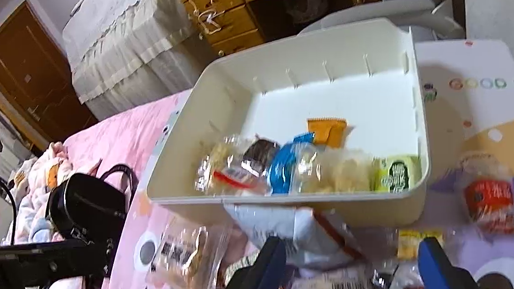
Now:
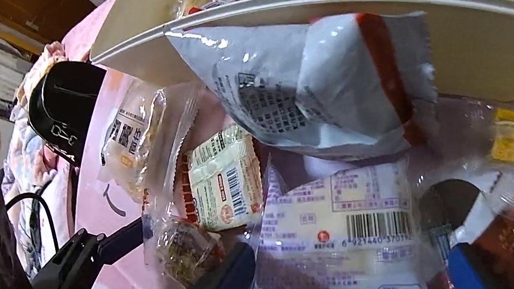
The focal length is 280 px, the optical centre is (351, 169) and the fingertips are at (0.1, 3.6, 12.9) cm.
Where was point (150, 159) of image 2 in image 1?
[199, 270]
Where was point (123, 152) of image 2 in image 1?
[176, 264]
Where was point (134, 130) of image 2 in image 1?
[184, 251]
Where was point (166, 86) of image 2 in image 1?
[206, 225]
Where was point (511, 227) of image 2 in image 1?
out of view
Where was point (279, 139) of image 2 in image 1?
[285, 260]
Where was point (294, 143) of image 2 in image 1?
[293, 261]
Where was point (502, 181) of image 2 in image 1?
[404, 270]
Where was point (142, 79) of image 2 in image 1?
[182, 216]
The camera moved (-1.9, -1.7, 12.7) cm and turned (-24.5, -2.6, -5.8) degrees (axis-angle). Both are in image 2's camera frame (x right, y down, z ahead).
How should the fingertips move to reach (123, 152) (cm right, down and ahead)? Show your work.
Match in image 1: (176, 264)
Lens distortion: too large to triangulate
Estimated depth ≈ 15.9 cm
Right of the camera ≈ -17.2 cm
Down from the camera ≈ -1.3 cm
From the fingertips = (right, down, depth) − fingertips = (-17.2, -1.3, 15.9) − (0.1, 3.6, 12.9) = (-17.3, -4.9, 3.0) cm
If I closed now, would that point be between the fingertips? no
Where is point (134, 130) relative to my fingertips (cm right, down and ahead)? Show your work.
Match in image 1: (184, 251)
Lens distortion: too large to triangulate
Estimated depth ≈ 16.0 cm
Right of the camera ≈ -16.2 cm
Down from the camera ≈ -2.9 cm
From the fingertips = (right, down, depth) − fingertips = (-16.2, -2.9, 16.0) − (0.1, 3.6, 12.9) = (-16.3, -6.5, 3.1) cm
If I closed now, would that point be between the fingertips? no
